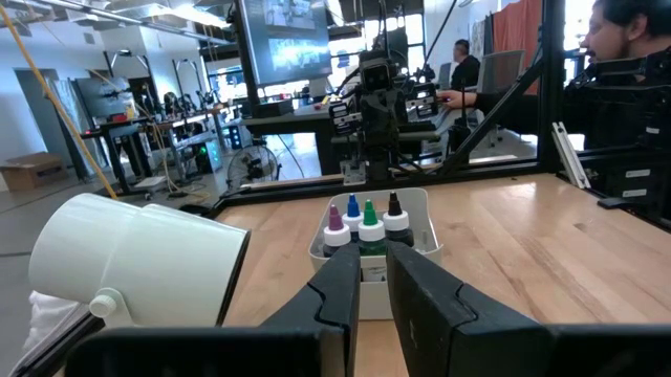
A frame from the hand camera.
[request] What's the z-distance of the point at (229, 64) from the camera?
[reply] Roughly 4671 mm.
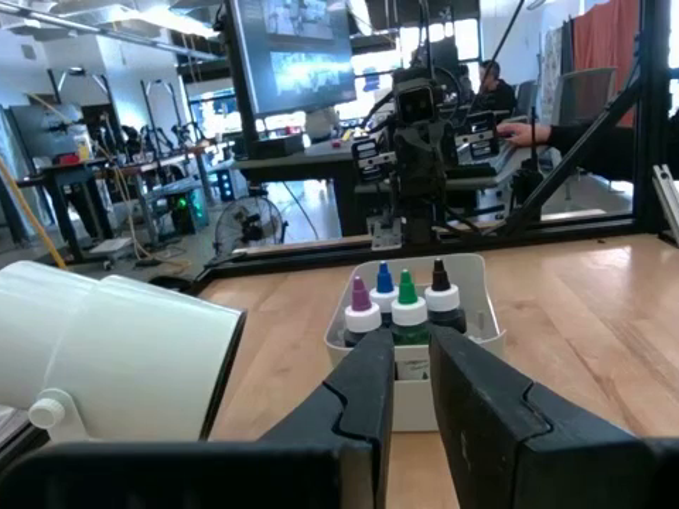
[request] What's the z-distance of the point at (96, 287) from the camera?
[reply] Roughly 303 mm.
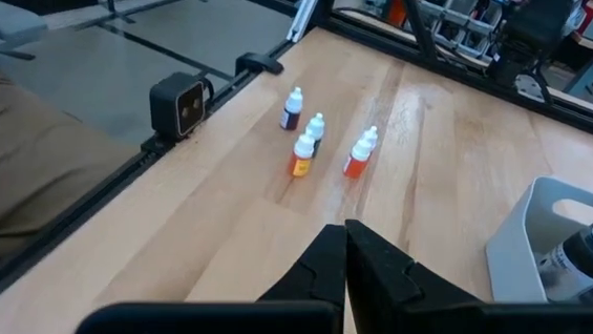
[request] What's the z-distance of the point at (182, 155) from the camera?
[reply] Roughly 316 mm.
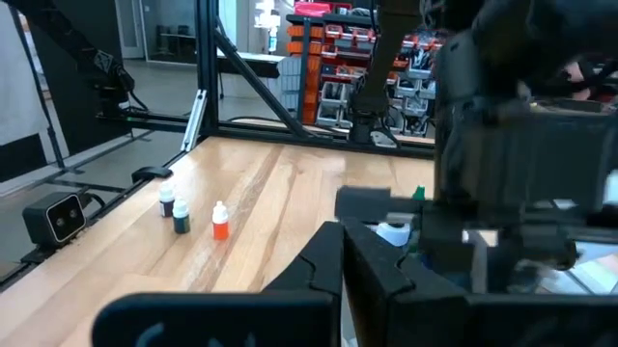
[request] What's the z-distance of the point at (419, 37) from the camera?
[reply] Roughly 2014 mm.
